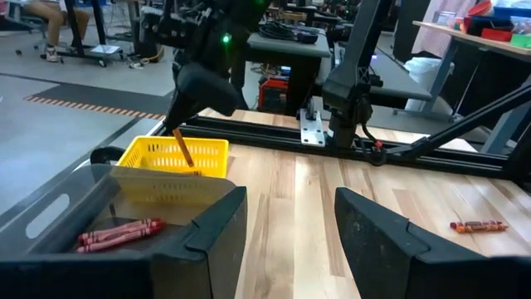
The arm brings its fingertips to the pink-red crayon at (137, 235) by translating the gripper 6.7 inches left, 6.0 inches down and 7.0 inches forward.
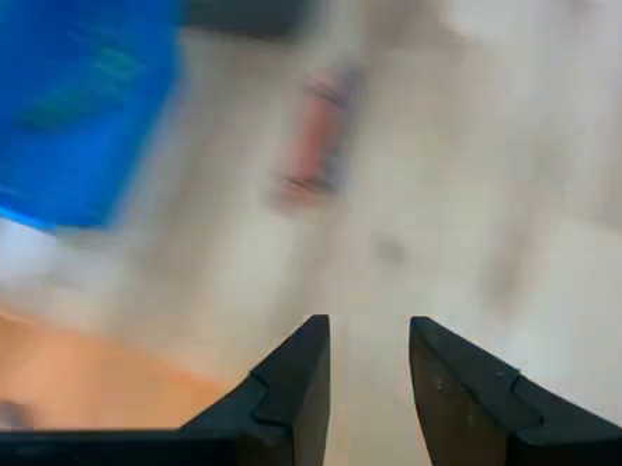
The arm brings its fingertips to the blue bin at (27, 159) by translating the gripper 8.4 inches left, 0.5 inches up and 8.2 inches forward.
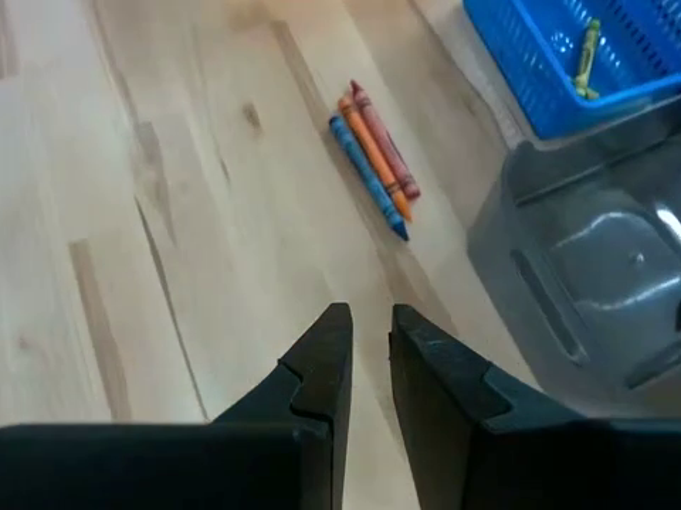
The arm brings its fingertips to the orange crayon at (345, 105) by translating the gripper 0.2 inches left, 1.5 inches up and 8.3 inches forward.
